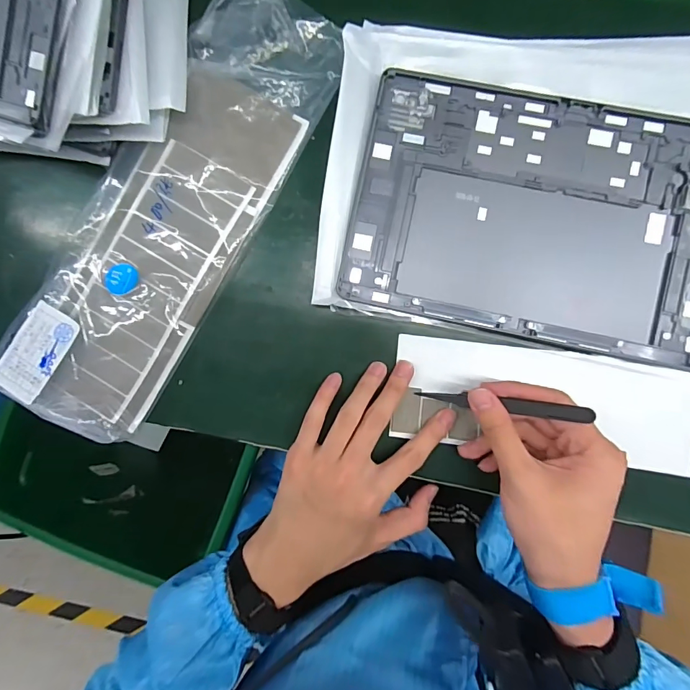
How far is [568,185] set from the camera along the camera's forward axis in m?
0.286

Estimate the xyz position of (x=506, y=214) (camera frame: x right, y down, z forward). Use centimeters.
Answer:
(11.3, -9.4, 28.9)

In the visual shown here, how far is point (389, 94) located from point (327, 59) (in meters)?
0.071

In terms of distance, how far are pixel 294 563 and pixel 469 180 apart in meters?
0.300

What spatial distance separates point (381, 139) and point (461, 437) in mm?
229

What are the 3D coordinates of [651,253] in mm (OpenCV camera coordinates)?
(211, -66, 292)

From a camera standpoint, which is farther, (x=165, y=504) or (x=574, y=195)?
(x=165, y=504)

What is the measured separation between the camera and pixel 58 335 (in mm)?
297

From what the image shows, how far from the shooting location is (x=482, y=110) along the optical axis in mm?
281

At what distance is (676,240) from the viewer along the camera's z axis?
29.0cm

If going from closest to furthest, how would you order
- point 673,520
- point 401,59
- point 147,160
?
point 401,59
point 147,160
point 673,520

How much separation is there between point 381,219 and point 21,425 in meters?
0.522

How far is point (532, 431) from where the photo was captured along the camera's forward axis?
0.308 m

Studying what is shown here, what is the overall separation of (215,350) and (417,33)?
28.5 cm

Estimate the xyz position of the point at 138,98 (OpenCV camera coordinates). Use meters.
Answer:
(-0.149, -0.178, 0.266)

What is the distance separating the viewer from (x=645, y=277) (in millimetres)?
295

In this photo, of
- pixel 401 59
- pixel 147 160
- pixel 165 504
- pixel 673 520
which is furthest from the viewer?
pixel 165 504

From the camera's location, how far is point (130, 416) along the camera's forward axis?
0.322 m

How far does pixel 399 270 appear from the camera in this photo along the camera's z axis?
0.291m

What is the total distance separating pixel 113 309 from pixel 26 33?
0.618 ft

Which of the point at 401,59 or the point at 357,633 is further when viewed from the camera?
the point at 357,633

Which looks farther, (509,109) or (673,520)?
(673,520)

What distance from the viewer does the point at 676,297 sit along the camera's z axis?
293mm
